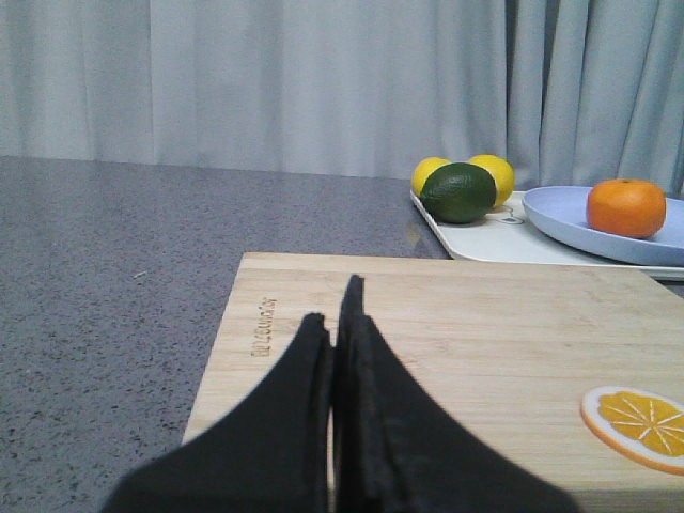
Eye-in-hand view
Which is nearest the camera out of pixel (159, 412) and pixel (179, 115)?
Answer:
Pixel (159, 412).
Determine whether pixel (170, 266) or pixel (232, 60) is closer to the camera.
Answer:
Closer: pixel (170, 266)
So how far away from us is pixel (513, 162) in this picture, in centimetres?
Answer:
The depth is 80.1 cm.
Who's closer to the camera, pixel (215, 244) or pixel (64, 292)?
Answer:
Pixel (64, 292) is the nearer one.
